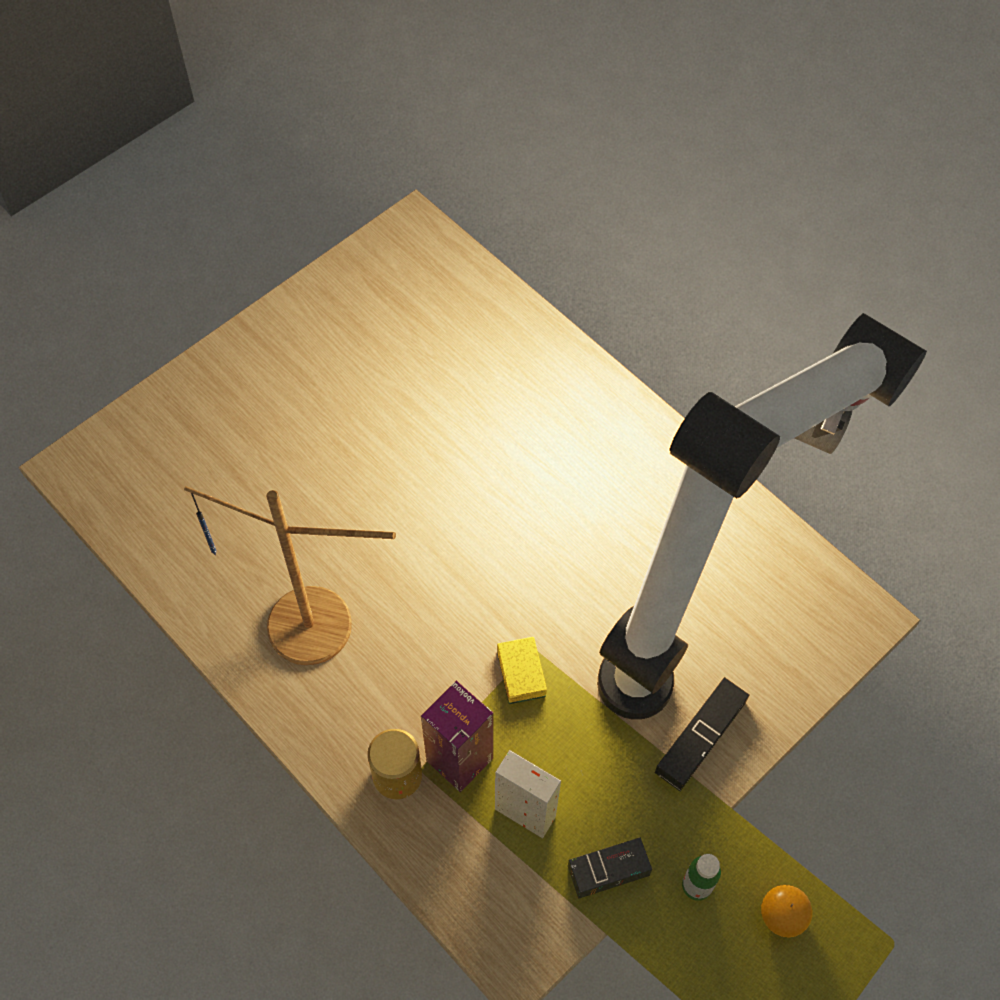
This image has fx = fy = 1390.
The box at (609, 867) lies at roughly 1.97 metres from the camera.
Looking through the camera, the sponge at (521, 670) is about 2.12 metres away.
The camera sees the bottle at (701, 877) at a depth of 1.90 metres.
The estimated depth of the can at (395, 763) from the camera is 1.97 metres.
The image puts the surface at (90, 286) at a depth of 3.28 metres.
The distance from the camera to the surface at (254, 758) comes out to 2.73 metres.
